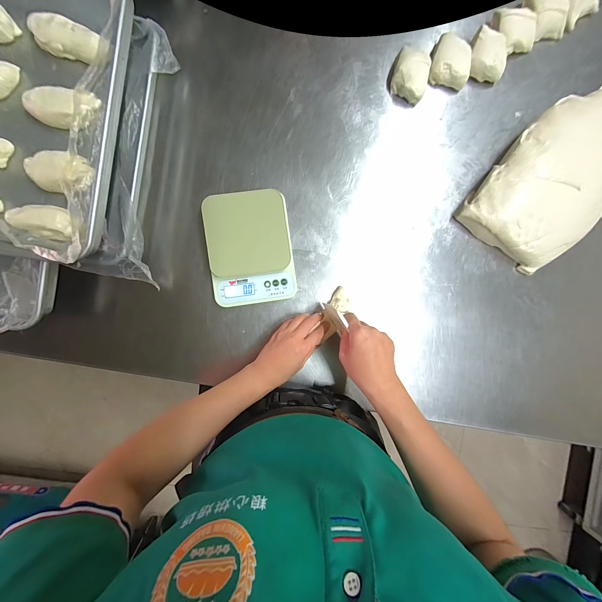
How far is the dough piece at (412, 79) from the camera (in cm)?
48.6
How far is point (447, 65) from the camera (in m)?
0.47
